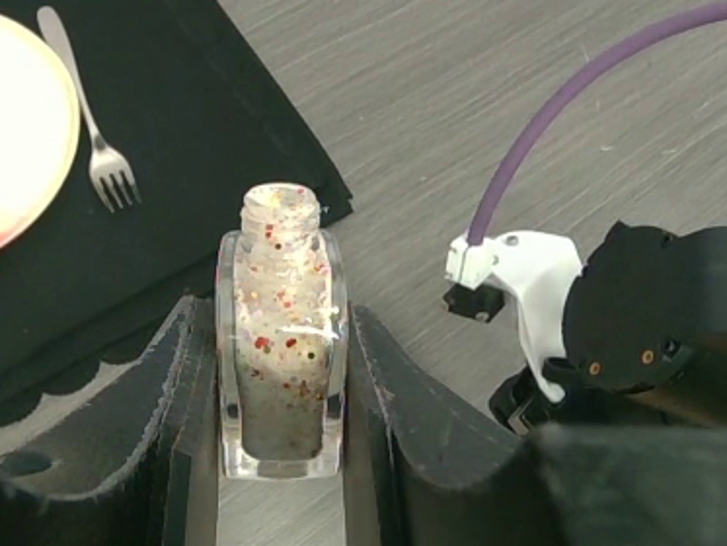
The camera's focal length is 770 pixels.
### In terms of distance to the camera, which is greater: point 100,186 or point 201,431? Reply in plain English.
Probably point 100,186.

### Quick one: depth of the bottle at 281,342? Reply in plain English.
11.4 cm.

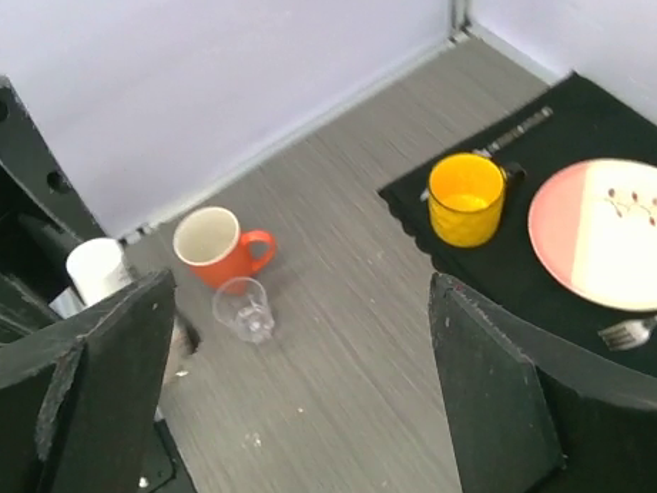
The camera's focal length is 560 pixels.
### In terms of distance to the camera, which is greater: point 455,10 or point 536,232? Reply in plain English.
Probably point 455,10.

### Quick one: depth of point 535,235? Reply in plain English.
68.5 cm.

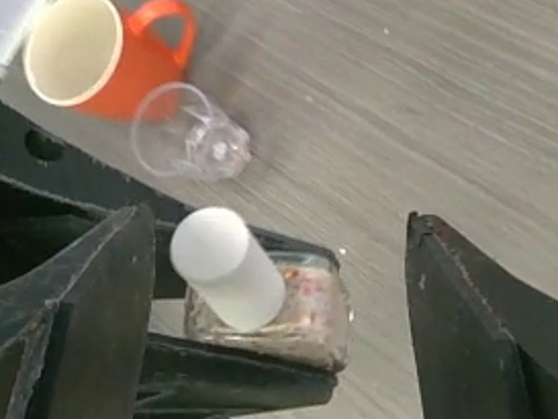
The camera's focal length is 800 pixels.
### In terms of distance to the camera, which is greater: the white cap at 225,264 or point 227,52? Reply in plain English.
Probably point 227,52.

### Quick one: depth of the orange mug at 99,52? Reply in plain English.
57.2 cm.

